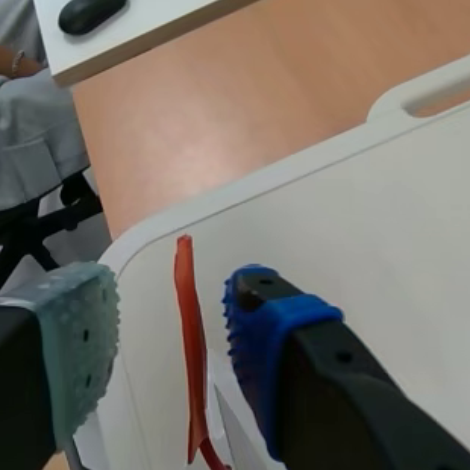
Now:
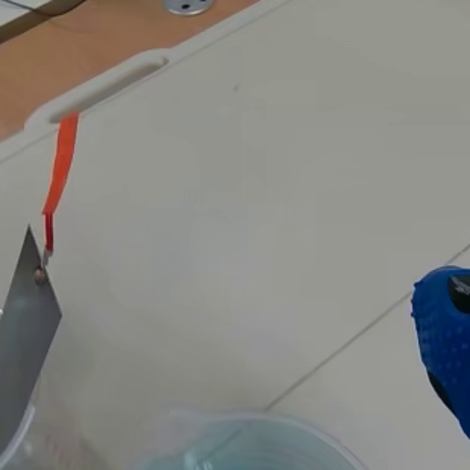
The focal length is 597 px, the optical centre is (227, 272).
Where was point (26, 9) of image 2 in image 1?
out of view
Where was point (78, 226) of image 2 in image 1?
[440, 265]
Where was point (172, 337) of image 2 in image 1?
out of view
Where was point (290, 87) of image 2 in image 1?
out of view
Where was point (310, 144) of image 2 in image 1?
out of view
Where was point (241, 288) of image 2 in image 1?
out of view
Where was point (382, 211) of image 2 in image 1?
out of view
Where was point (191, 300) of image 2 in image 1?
out of view
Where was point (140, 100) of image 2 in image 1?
out of view
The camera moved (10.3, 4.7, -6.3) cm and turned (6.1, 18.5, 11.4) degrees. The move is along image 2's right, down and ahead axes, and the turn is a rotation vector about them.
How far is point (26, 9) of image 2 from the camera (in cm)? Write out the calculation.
Same point in image 1: out of view, so can't triangulate
Depth by eye ≈ 86.5 cm
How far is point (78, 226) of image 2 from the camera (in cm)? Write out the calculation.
Same point in image 1: (440, 265)
Lens distortion: small
Without the rotation = (440, 265) rotated by (-6.1, -18.5, -11.4) degrees = (241, 306)
Shift in x = 241 − 78 = 163 px
Pixels from centre = 241 − 227 = 14 px
Depth = (focal length × move right − pixels from centre × move ahead) ÷ shift = (597 × 10.3 − 14 × (-6.3)) ÷ 163 = (6149.1 − (-88.2)) ÷ 163 = 6237.3 ÷ 163 = 38.3 cm
